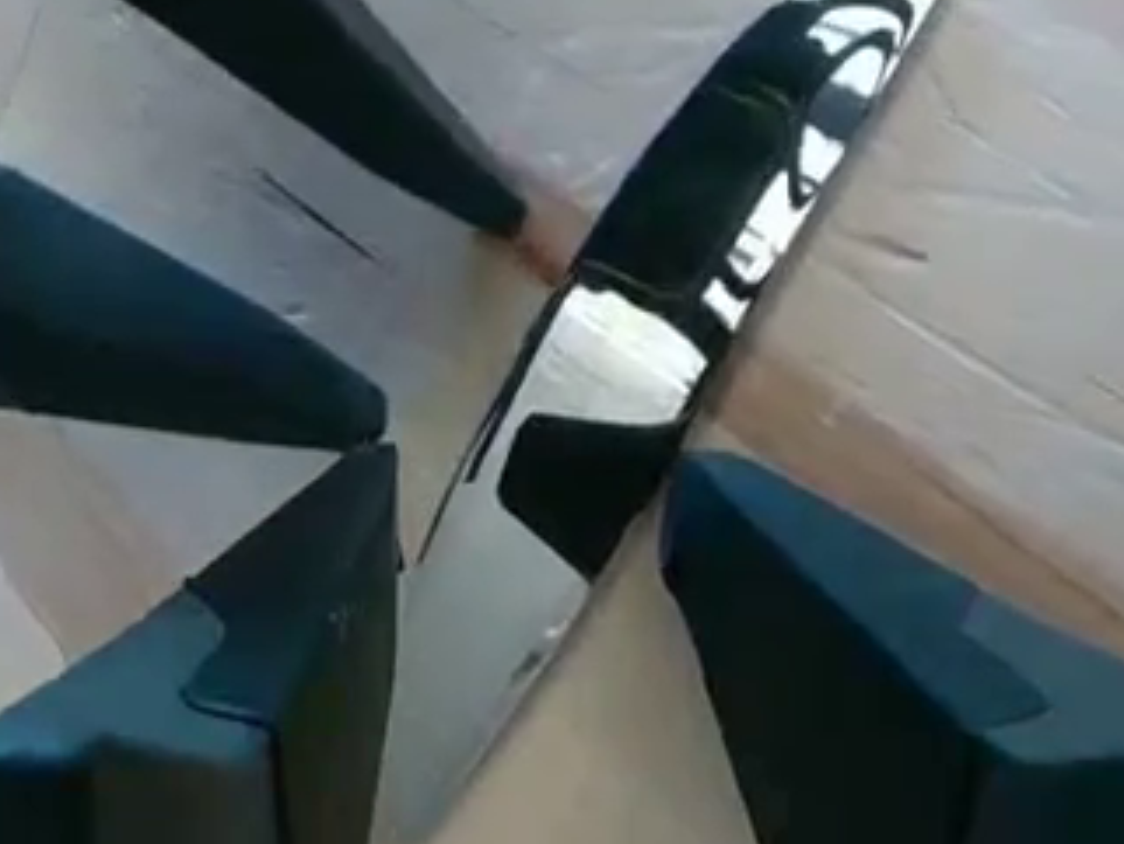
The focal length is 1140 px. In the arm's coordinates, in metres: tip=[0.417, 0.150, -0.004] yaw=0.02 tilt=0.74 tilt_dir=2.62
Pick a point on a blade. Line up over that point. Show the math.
Blade: at (698, 229)
Going straight down, the gripper lands at: (597, 487)
Offset right in the image ≈ 0.012 m
Offset up in the image ≈ 0.026 m
Image right, in the arm's axes = (cos(yaw), sin(yaw)) = (cos(0.02), sin(0.02)) = (1.000, 0.020)
Image up, in the arm's axes = (-sin(yaw), cos(yaw)) = (-0.020, 1.000)
Move = offset right × image right + offset up × image up = 0.012 × (1.000, 0.020) + 0.026 × (-0.020, 1.000) = (0.011, 0.026) m
Goal = tip + move = (0.417, 0.150) + (0.011, 0.026) = (0.428, 0.176) m
Length of the move = √(0.011² + 0.026²) = 0.028 m
Lined up already (within 0.02 m)? 0.028 ≥ 0.02, so no
